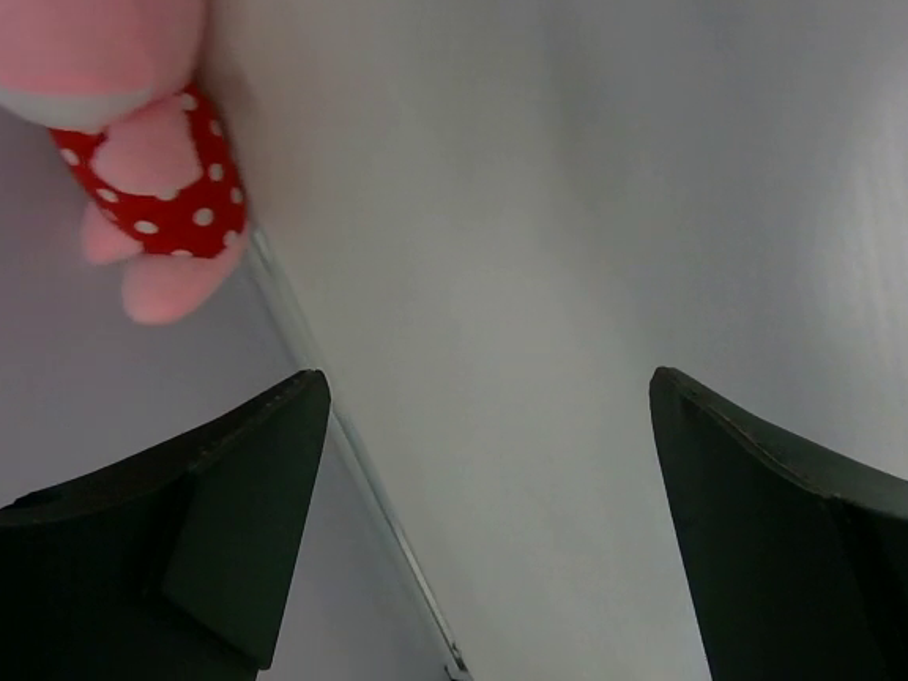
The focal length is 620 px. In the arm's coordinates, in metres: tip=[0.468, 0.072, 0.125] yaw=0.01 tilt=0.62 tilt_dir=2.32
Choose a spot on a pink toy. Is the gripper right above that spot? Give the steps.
Pink toy: pixel (90, 10)
Spot straight below the gripper: (604, 254)
Error right in the image ~ -0.145 m
Error up in the image ~ 0.084 m
Image right, in the arm's axes = (cos(yaw), sin(yaw)) = (cos(0.01), sin(0.01)) = (1.000, 0.010)
Image up, in the arm's axes = (-sin(yaw), cos(yaw)) = (-0.010, 1.000)
Move = error right * image right + error up * image up = -0.145 * (1.000, 0.010) + 0.084 * (-0.010, 1.000) = (-0.146, 0.083) m
Goal = tip + move = (0.468, 0.072) + (-0.146, 0.083) = (0.322, 0.155) m
Length of the move = sqrt((-0.146)**2 + 0.083**2) = 0.168 m
Lined up (within 0.02 m)? 0.168 >= 0.02, so no
